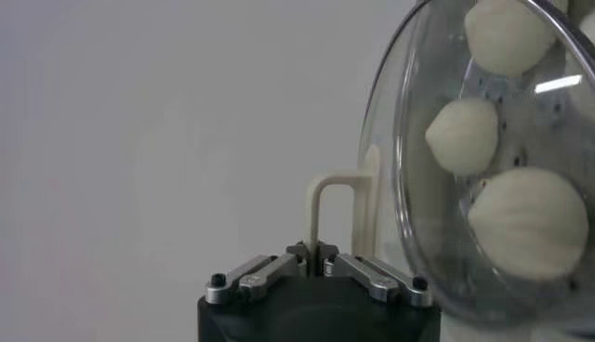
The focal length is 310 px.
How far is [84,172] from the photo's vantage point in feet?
1.759

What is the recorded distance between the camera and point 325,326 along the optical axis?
0.416 feet

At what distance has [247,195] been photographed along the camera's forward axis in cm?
54.1

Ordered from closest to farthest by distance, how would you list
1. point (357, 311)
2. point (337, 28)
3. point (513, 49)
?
point (357, 311) → point (513, 49) → point (337, 28)

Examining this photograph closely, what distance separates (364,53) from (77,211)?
1.897 feet

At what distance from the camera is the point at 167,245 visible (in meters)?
0.547

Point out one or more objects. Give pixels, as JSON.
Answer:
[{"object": "cover", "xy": [417, 223]}]

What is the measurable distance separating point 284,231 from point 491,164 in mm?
354

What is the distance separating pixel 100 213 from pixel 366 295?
54.8cm

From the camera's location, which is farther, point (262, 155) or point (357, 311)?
point (262, 155)

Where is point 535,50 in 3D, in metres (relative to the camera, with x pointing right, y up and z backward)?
(0.180, 0.093, -0.230)

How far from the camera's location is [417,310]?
141 millimetres

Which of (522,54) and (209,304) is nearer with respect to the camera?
(209,304)

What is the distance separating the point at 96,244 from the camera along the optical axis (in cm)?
54.4

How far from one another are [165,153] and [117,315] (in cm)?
31.0

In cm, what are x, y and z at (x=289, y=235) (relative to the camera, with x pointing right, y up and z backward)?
(-1.7, -11.2, -54.4)

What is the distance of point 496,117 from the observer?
0.264 metres

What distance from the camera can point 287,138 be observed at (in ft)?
1.759
